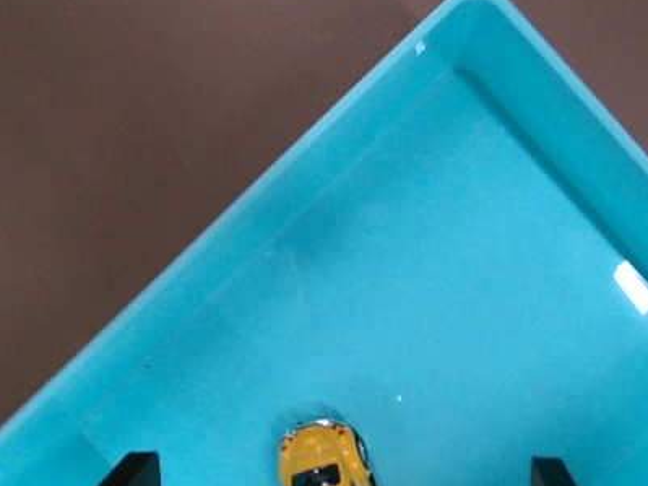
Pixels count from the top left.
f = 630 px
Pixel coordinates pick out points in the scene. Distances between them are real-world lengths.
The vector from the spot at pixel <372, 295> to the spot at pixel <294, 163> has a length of 12 centimeters.
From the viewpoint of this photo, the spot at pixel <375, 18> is 32 centimeters away.
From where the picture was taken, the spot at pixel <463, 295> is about 33 centimeters away.
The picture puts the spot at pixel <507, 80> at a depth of 27 centimeters.
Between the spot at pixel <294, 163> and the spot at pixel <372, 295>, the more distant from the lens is the spot at pixel <372, 295>.
